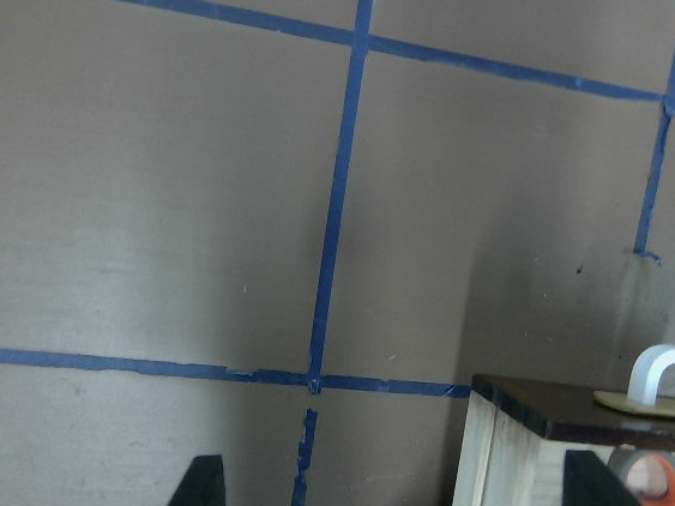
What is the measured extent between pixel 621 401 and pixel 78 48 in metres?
0.38

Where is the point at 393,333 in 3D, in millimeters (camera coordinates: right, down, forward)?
(42, 60, 409)

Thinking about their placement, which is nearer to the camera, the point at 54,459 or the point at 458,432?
the point at 54,459

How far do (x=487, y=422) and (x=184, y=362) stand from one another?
0.21 metres

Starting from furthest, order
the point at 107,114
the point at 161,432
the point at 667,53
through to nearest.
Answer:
the point at 667,53 → the point at 161,432 → the point at 107,114

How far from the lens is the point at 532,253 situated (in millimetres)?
420

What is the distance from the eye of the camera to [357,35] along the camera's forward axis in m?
0.38

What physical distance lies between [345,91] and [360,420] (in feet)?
0.78

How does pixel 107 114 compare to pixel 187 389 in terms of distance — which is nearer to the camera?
pixel 107 114

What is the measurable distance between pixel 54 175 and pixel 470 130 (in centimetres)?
28.4

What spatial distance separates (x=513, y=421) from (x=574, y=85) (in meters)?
0.27

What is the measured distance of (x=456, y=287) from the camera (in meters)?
0.41

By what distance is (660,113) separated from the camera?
0.42 metres

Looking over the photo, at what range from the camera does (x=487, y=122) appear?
0.41m

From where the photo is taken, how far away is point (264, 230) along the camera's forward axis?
15.22 inches

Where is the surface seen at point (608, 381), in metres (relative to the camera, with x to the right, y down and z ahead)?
(0.218, 0.104, 0.441)

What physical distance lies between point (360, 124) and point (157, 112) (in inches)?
5.33

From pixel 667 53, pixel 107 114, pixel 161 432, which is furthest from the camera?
pixel 667 53

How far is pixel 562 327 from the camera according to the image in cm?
43.0

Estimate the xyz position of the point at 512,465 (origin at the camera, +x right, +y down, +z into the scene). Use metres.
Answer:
(0.083, 0.101, 0.260)

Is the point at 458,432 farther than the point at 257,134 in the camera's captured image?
Yes

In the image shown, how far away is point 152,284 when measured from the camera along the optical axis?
378 mm

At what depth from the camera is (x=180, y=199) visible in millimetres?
376
